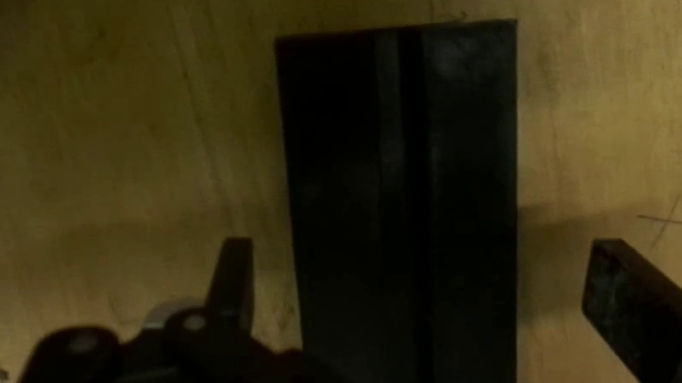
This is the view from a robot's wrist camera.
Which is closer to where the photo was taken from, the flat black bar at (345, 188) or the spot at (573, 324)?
I'd say the flat black bar at (345, 188).
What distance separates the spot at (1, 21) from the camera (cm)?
Around 16.2 cm.
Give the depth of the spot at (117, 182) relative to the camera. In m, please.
It's about 0.177 m away.
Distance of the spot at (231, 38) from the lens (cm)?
Roughly 17.0 cm.
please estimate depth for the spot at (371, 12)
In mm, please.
173 mm or so.
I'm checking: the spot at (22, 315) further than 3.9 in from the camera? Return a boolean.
True
